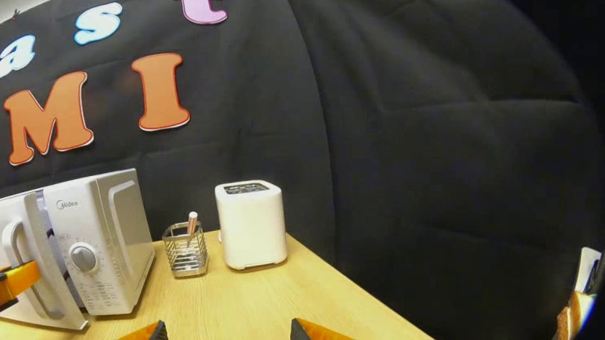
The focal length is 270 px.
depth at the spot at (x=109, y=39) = 58 centimeters
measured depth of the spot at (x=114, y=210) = 29 centimeters
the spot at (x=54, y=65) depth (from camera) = 49 centimeters
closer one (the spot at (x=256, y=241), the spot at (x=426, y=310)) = The spot at (x=256, y=241)
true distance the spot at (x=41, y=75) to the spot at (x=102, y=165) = 47 centimeters
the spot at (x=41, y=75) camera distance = 47 centimeters
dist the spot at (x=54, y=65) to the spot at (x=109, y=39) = 22 centimeters
